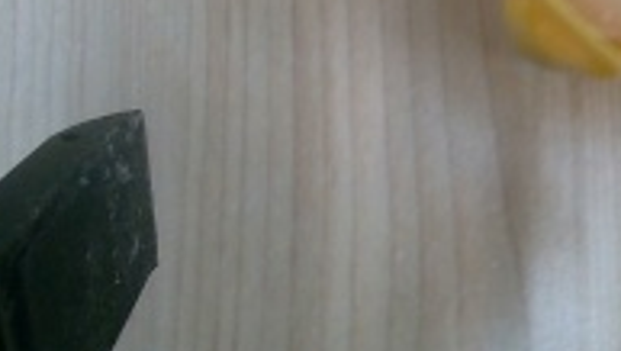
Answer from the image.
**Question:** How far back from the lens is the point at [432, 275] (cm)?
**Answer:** 15.9 centimetres

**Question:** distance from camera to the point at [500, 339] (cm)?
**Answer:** 15.9 centimetres

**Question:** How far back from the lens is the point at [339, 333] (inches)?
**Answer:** 6.4 inches

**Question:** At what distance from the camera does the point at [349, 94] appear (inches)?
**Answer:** 6.3 inches

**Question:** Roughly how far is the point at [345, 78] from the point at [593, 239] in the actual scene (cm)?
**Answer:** 6.7 centimetres

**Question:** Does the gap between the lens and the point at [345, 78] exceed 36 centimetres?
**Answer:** no

